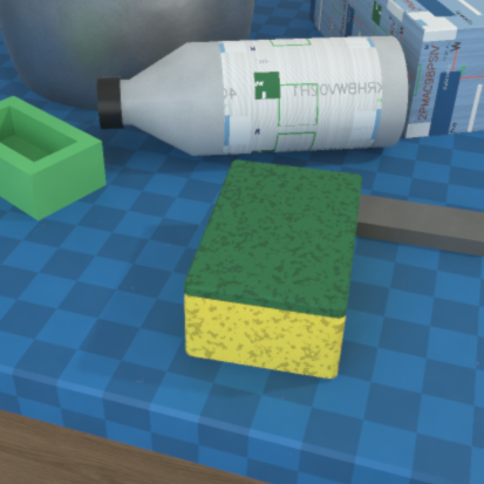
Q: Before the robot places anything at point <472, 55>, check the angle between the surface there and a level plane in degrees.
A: 90°
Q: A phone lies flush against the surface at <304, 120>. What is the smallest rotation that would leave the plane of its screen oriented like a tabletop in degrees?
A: 88°
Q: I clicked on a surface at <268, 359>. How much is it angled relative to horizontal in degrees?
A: 90°
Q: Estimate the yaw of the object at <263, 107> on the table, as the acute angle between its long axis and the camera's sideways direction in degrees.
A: 7°
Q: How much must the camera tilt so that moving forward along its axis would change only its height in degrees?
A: 53°
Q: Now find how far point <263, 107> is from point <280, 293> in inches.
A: 6.0 in
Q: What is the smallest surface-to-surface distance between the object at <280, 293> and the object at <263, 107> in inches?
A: 1.9 in
